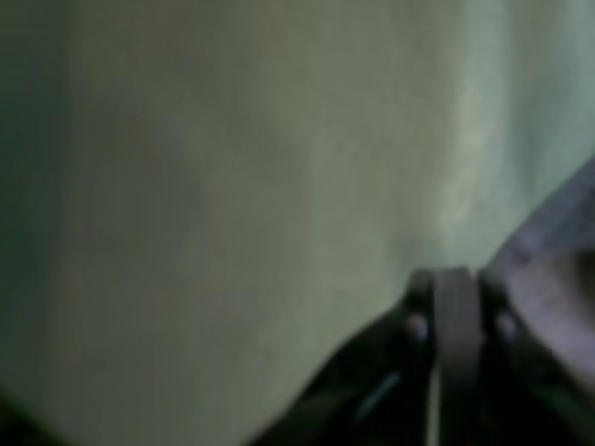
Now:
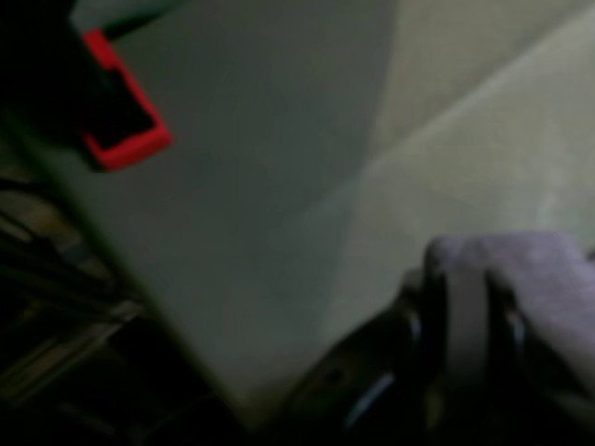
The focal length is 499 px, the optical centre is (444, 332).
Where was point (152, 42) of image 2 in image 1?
out of view
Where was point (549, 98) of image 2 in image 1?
out of view
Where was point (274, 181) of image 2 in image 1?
out of view
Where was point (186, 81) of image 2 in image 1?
out of view
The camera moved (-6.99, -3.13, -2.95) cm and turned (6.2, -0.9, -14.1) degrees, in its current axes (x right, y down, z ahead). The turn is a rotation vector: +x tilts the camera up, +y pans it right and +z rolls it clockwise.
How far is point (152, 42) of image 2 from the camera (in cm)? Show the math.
In image 1: out of view, so can't triangulate
Depth ≈ 20.4 cm
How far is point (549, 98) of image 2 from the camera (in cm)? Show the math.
In image 1: out of view, so can't triangulate
Depth ≈ 22.5 cm
